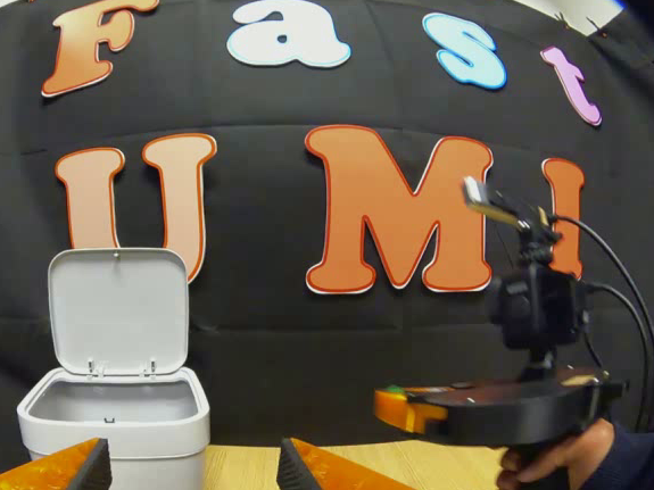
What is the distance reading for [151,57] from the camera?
0.62 meters

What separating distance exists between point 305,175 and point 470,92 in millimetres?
447

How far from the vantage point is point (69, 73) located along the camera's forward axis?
0.60 metres

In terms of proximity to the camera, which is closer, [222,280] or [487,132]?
[222,280]

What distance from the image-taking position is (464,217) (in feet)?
2.24

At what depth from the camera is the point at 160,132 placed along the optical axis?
0.61 meters

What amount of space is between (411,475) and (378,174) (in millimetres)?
680

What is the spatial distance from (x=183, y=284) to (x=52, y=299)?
0.665 feet

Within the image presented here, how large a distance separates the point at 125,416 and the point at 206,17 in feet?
3.05

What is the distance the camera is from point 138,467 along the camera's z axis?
0.29m

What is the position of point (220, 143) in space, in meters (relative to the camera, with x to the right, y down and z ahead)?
(-0.181, -0.211, 0.617)

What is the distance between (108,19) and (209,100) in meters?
0.42

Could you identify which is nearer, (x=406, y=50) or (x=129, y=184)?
(x=129, y=184)

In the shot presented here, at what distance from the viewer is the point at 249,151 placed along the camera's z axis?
62.3 centimetres

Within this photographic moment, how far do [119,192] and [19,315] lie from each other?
0.38m

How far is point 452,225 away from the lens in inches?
26.64

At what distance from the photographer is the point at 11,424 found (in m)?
0.50

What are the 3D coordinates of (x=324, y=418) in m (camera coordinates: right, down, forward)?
(0.022, 0.417, 0.710)

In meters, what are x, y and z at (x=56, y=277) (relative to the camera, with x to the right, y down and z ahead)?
(-0.379, 0.049, 0.409)

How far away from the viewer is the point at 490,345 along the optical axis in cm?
72.4

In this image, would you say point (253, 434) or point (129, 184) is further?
point (253, 434)
